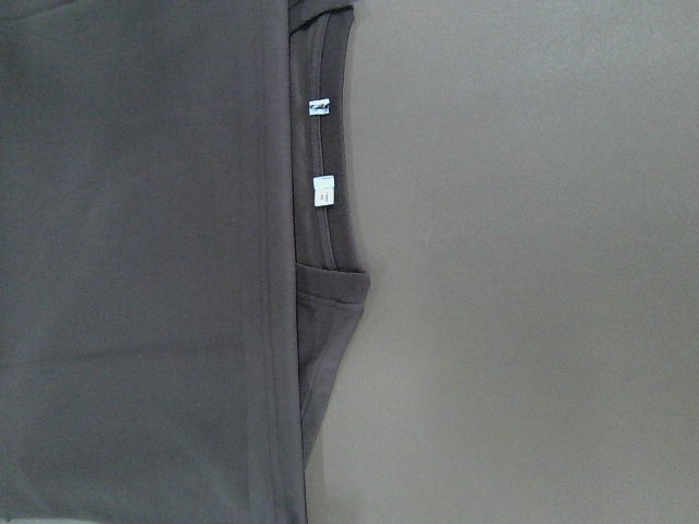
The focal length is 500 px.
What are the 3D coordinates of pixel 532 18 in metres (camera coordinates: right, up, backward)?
(0.102, 0.136, -0.283)

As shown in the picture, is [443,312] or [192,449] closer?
[443,312]

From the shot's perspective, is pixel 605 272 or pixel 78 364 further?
pixel 78 364

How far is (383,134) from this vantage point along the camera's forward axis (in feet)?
1.000

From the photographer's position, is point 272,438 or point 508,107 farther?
point 272,438

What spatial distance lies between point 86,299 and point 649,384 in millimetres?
359

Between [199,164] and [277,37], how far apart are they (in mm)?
98

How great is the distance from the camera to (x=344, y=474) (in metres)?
0.297

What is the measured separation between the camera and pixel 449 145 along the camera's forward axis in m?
0.292

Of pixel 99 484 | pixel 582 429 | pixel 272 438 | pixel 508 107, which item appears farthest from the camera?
pixel 99 484

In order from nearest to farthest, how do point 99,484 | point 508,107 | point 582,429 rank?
point 582,429, point 508,107, point 99,484

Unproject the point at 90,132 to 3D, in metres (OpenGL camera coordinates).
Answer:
(-0.194, 0.095, -0.375)

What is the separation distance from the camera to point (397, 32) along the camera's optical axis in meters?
0.307

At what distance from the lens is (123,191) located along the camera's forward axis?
1.184 ft

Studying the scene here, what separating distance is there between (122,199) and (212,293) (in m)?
0.101

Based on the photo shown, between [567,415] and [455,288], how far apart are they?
0.087 metres

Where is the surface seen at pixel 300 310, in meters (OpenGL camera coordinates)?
(-0.031, -0.031, -0.314)

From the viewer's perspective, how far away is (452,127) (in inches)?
11.51

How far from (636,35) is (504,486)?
0.249 metres

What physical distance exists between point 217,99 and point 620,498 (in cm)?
33.3

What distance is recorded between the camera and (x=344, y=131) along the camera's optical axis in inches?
12.28

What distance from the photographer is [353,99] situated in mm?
312

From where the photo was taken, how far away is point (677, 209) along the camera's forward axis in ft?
0.833
